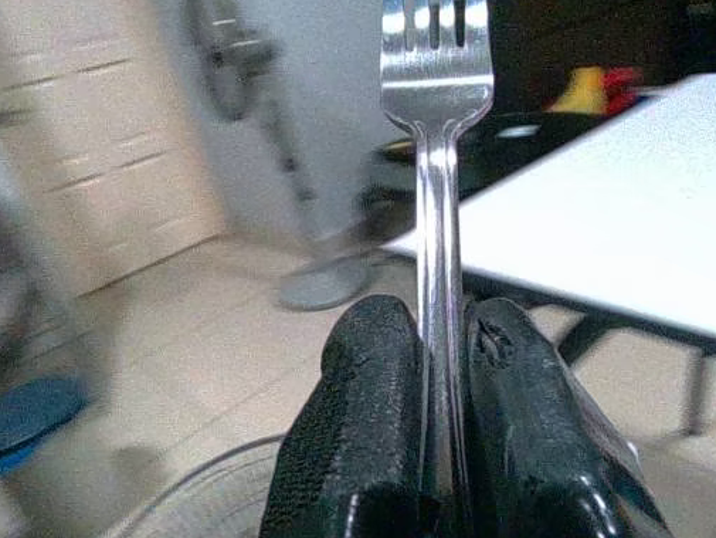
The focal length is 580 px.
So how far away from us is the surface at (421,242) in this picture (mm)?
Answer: Roughly 106 mm.
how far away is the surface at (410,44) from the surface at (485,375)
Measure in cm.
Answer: Close to 8.3 cm.
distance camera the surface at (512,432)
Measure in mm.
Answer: Somewhere near 61 mm.
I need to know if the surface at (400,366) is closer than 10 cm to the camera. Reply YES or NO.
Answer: YES
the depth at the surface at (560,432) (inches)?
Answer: The surface at (560,432) sits about 2.3 in away.
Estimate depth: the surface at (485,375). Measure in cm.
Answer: Depth: 7.2 cm.
